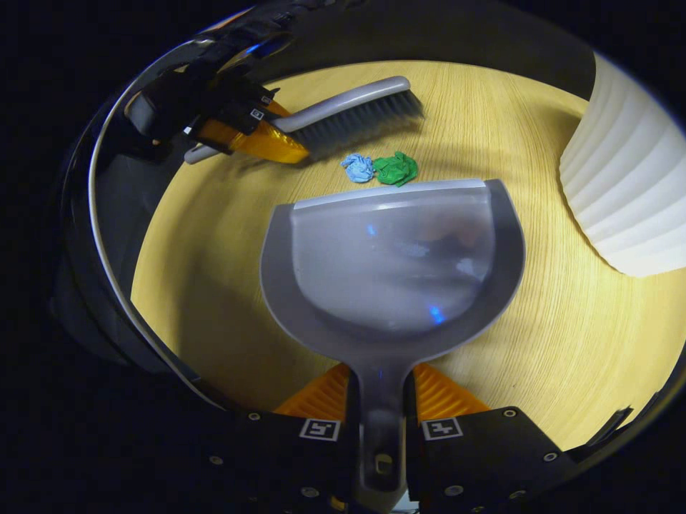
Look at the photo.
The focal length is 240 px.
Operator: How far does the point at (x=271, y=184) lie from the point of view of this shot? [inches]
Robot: 11.5 in
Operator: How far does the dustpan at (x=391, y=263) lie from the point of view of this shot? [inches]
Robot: 7.7 in
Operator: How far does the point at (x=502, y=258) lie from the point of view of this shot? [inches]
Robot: 5.9 in
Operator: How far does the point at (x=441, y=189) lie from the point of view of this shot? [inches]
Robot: 7.2 in
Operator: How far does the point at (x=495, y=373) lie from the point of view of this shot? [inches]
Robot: 5.7 in
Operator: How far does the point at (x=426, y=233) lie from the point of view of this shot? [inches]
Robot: 7.6 in
